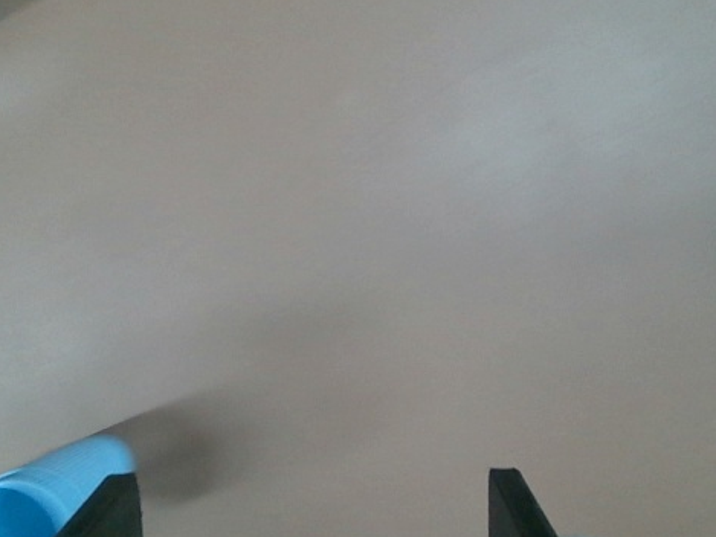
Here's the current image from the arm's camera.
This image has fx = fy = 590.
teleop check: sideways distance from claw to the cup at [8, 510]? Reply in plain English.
Around 22.9 cm to the left.
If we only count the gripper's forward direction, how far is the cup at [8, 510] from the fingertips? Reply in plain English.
About 23.2 cm along the axis.
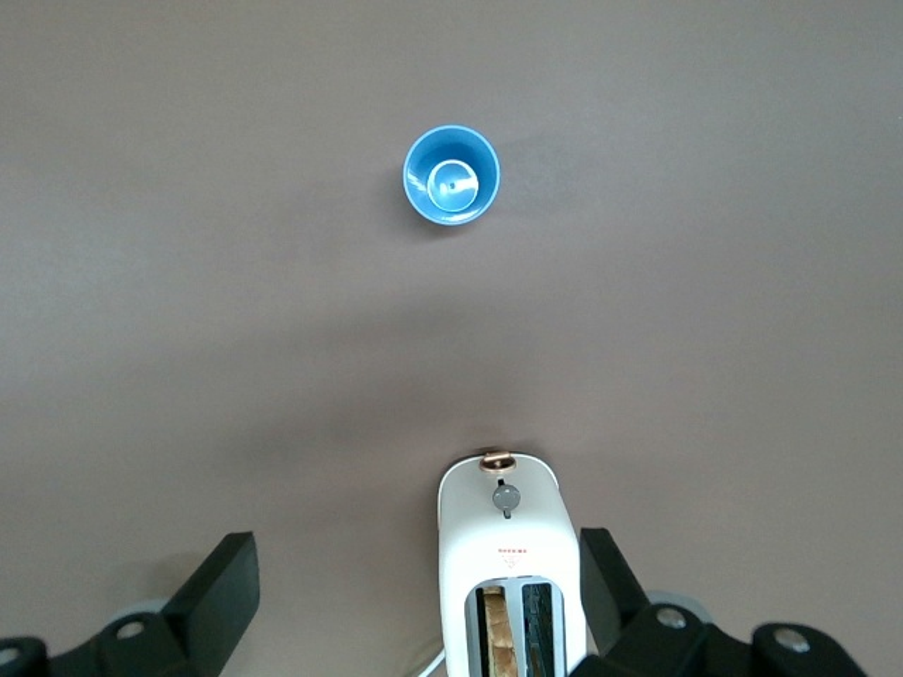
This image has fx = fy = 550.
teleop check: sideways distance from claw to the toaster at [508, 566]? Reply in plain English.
Around 6.1 cm to the right.
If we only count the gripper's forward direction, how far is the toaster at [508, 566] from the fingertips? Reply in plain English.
About 29.6 cm along the axis.
